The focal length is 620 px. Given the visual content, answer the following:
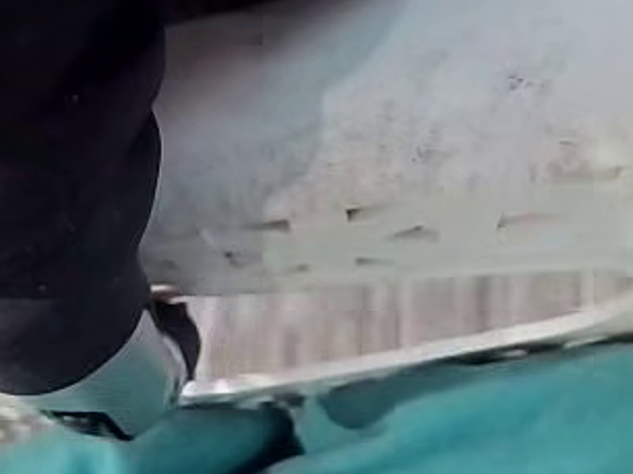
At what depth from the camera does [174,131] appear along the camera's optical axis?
0.070 m

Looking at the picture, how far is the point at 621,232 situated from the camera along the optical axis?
0.307 ft

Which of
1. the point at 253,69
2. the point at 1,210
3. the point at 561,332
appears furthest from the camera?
the point at 561,332

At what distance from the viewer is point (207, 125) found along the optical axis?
71mm

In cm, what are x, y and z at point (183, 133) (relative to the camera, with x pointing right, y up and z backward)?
(-1.5, 1.2, -7.0)

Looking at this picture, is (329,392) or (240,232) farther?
(329,392)

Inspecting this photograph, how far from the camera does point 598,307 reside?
0.401ft

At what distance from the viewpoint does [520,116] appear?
79mm

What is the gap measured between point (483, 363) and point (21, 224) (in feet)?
0.351

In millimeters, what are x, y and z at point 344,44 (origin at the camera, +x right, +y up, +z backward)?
(3, 21, -71)

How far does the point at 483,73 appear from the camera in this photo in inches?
2.96

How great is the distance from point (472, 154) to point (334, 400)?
3.14 inches

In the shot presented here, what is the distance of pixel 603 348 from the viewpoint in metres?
0.123

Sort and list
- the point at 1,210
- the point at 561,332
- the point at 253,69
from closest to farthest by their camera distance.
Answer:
the point at 1,210 → the point at 253,69 → the point at 561,332

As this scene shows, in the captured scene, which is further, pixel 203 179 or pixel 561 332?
pixel 561 332

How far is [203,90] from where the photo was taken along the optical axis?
0.069m

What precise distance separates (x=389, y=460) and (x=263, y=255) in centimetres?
6.8

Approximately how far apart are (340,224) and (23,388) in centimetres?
4.6

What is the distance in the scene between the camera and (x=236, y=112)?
0.234 ft

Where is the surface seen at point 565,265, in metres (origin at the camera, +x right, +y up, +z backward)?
(0.042, -0.005, -0.112)

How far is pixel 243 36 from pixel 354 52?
0.041 ft

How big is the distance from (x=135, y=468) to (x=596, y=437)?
0.302 feet

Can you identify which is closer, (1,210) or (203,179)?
(1,210)
